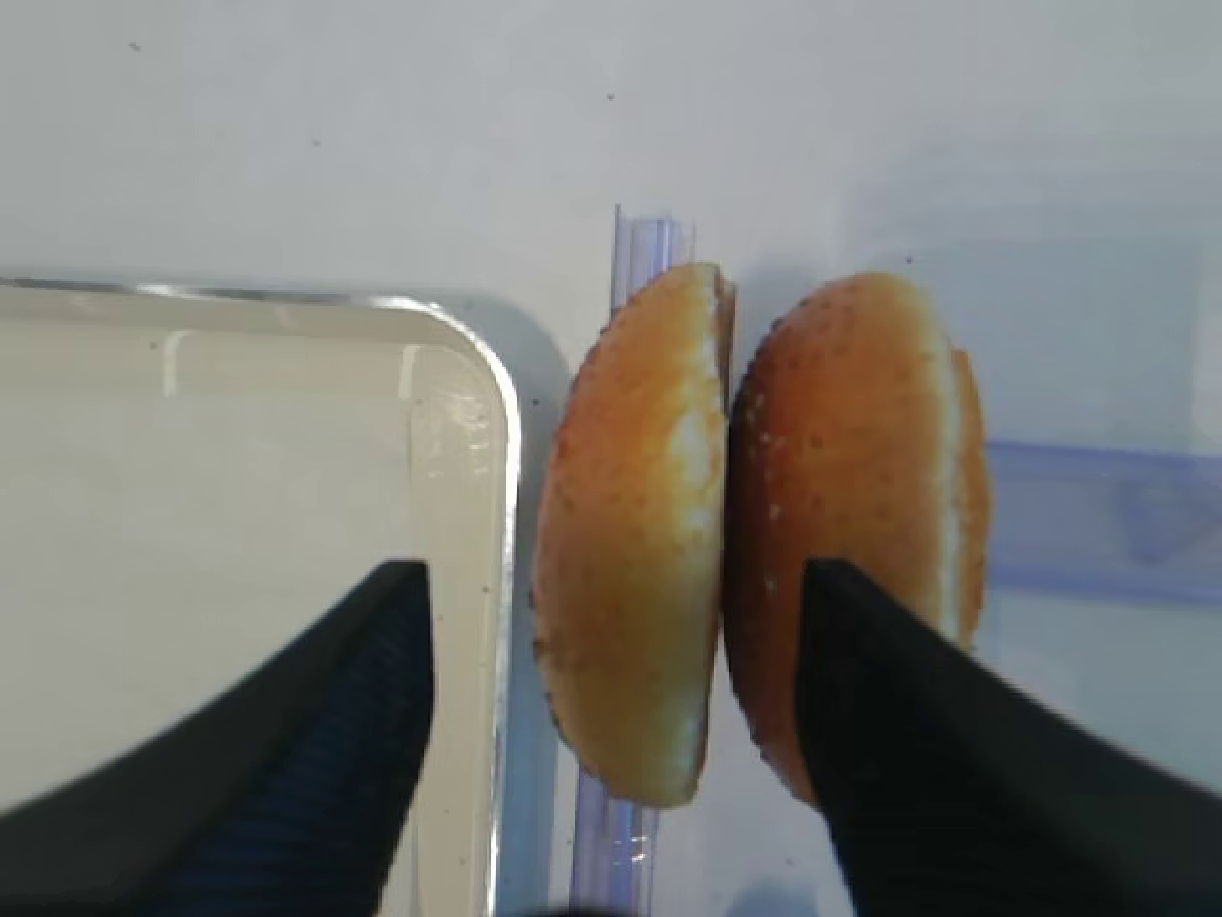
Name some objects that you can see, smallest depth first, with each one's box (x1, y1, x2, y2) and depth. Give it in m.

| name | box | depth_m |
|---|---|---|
| clear plastic strip | [571, 208, 695, 917] | 0.242 |
| metal tray | [0, 281, 521, 915] | 0.249 |

